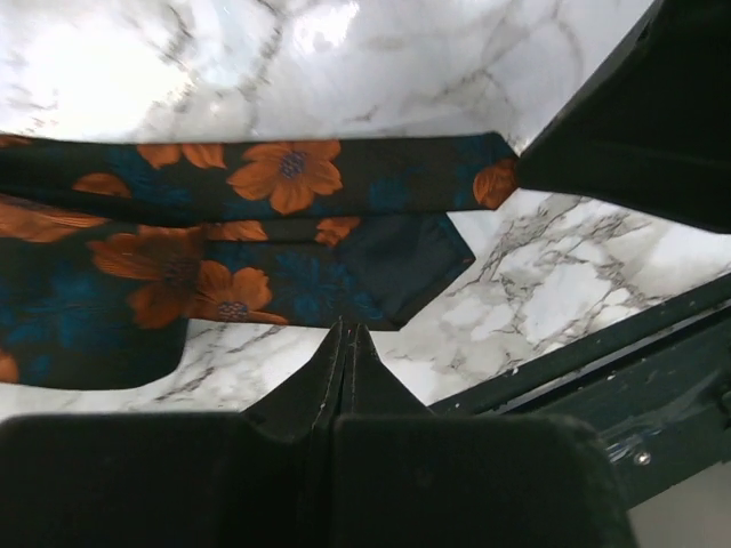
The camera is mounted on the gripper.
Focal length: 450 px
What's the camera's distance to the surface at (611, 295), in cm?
About 26.3 cm from the camera.
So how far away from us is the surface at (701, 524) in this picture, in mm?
353 mm from the camera.
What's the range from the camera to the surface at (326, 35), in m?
0.179 m.
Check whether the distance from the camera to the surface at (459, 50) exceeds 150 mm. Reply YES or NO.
YES
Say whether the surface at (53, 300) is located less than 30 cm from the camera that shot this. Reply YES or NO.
YES
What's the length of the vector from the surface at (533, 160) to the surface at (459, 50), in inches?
About 2.5 in apart.
